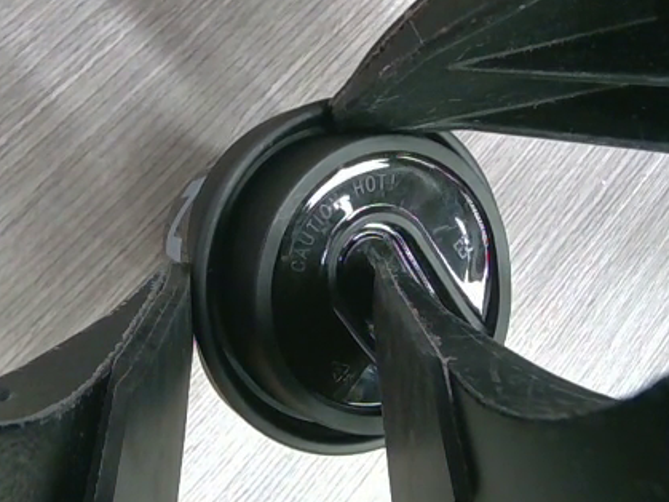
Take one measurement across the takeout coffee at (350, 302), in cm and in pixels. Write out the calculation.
Physical span ~ 7.6 cm
Edge pixels: (346, 131), (354, 452)
Apparent span = sqrt((354 - 346)**2 + (452 - 131)**2) = 321 px
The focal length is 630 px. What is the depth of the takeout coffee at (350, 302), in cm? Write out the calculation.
Depth = focal length * physical span / apparent span = 630 * 7.6 / 321 = 14.9 cm
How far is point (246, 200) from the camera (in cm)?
13.9
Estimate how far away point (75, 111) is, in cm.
21.8
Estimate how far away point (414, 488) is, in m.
0.10
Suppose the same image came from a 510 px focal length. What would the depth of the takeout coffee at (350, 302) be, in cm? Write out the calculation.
Depth = focal length * physical span / apparent span = 510 * 7.6 / 321 = 12.1 cm
